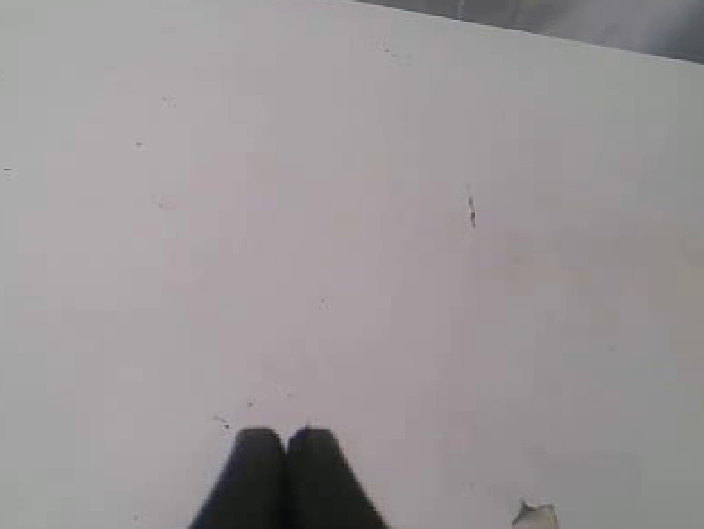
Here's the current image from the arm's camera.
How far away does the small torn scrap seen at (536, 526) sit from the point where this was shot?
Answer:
Estimated at 37.9 centimetres.
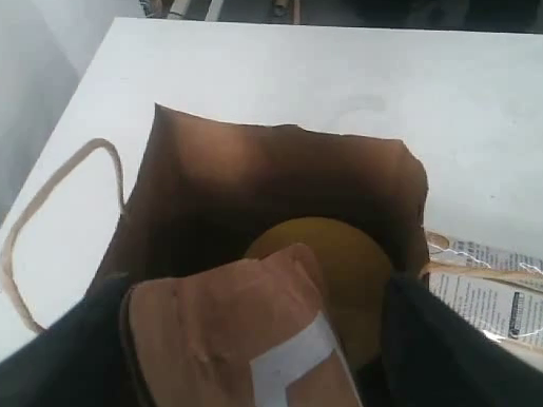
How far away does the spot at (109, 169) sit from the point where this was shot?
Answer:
Estimated at 62.8 centimetres.
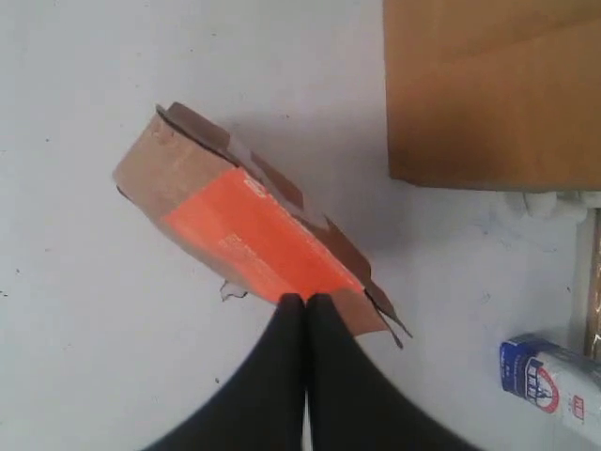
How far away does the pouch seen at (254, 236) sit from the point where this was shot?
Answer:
Estimated at 18.6 centimetres.
